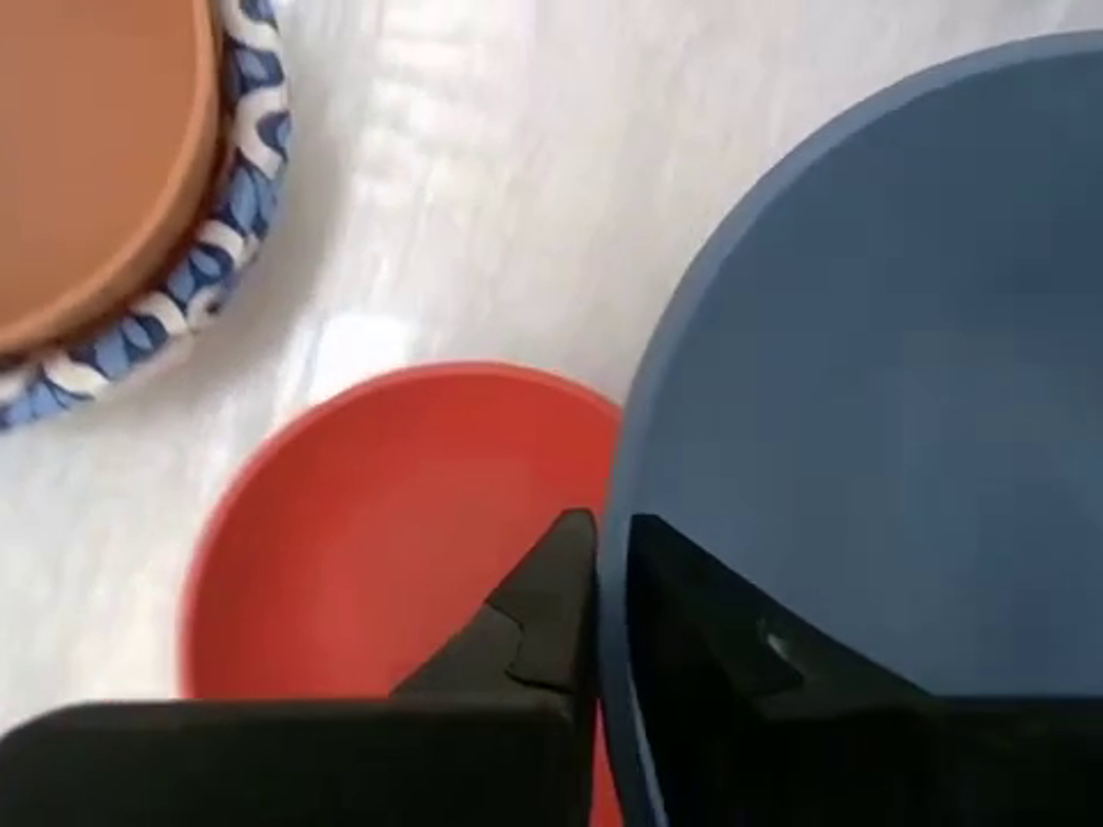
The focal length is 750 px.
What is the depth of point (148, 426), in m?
0.249
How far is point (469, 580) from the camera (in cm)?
24.5
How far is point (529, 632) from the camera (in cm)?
7.0
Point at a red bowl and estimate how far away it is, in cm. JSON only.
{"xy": [394, 501], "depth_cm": 23.4}
